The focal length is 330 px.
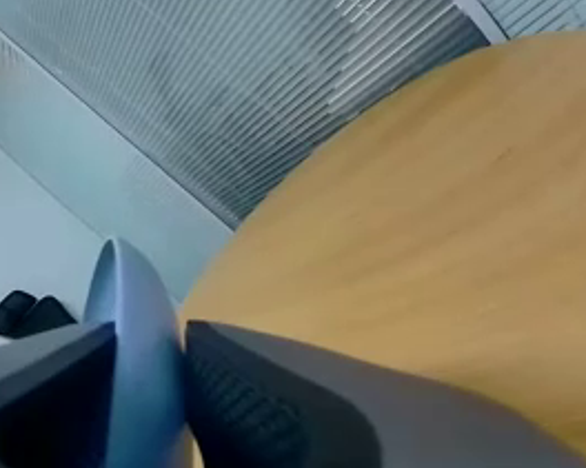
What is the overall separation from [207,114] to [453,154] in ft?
2.48

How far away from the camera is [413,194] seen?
0.47 m

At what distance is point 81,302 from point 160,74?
5.782 feet

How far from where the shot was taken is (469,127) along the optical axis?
1.517ft

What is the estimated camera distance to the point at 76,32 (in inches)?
32.10

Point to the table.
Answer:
[522,227]

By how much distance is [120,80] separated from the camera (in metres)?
0.95

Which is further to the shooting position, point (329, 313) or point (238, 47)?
point (238, 47)

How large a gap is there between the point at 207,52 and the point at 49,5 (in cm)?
61.9

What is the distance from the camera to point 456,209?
0.40 meters

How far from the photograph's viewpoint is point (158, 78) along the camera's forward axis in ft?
2.99

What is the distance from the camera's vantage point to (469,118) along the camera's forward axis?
1.550 feet

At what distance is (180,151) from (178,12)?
0.53 meters

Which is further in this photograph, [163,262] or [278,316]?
[163,262]

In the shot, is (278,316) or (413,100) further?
(413,100)

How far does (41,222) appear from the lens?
6.036 ft

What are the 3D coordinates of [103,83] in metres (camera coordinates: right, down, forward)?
(-0.650, -0.534, 0.973)

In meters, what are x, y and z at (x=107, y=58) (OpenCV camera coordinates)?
(-0.583, -0.578, 0.885)
